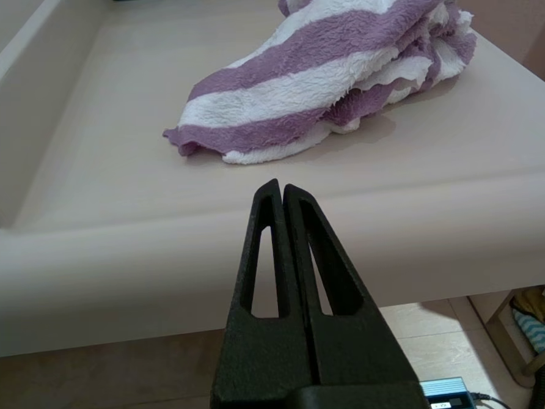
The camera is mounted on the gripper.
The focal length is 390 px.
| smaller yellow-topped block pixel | Can't see any smaller yellow-topped block |
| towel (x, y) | x=317, y=86 |
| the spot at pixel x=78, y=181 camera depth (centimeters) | 23.5 |
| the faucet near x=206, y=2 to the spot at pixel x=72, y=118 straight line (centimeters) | Not in view |
